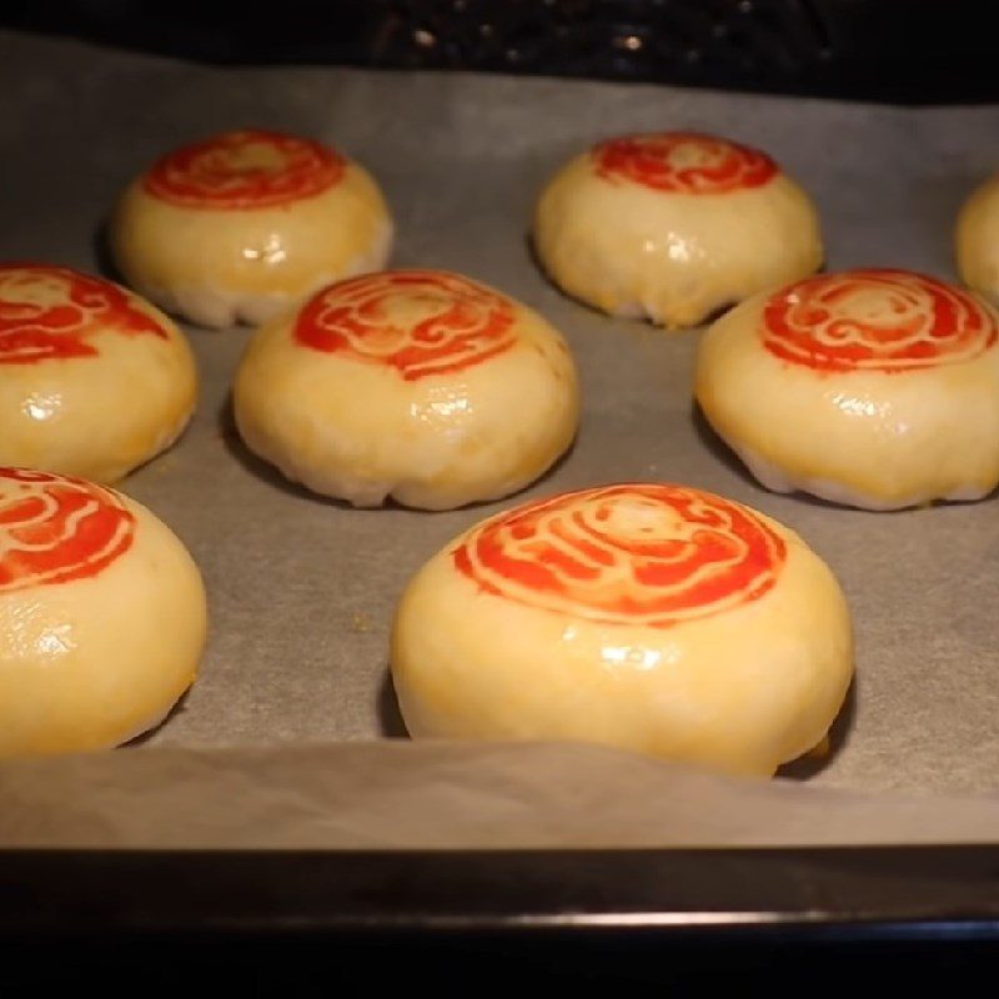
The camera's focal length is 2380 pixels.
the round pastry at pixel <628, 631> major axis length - 0.060 meters
